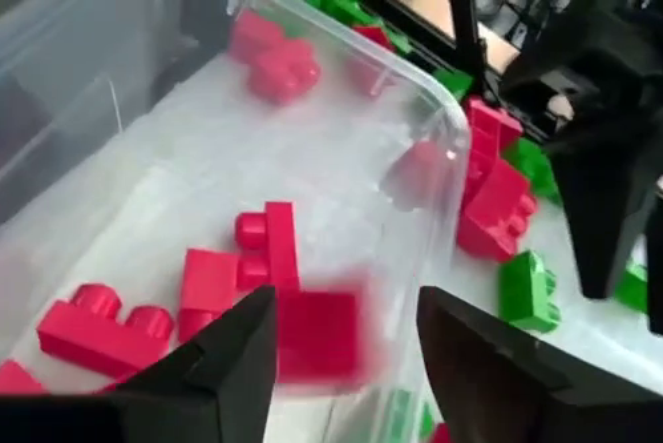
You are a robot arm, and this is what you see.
For an arm entering from the right edge of the camera's view, which of the red block at pixel <113, 347> or the two-stud green block at pixel <524, 153> is first in line?
=> The two-stud green block.
Sweeping upward from the bottom border of the picture, would the two-stud green block at pixel <524, 153> be reached before the red block at pixel <113, 347>?
=> No.
If the two-stud green block at pixel <524, 153> tows the red block at pixel <113, 347> behind it, which way is the pair heading in the image, right or left?
=> Right.
Which of the red block at pixel <113, 347> or the two-stud green block at pixel <524, 153> would a ball rolled straight from the camera at constant speed take longer to hit, if aimed at each in turn?
=> The two-stud green block.
Starting a slow upward pan at the bottom of the picture, which would a viewer see before the other: the two-stud green block at pixel <524, 153> or the red block at pixel <113, 347>?
=> The red block.
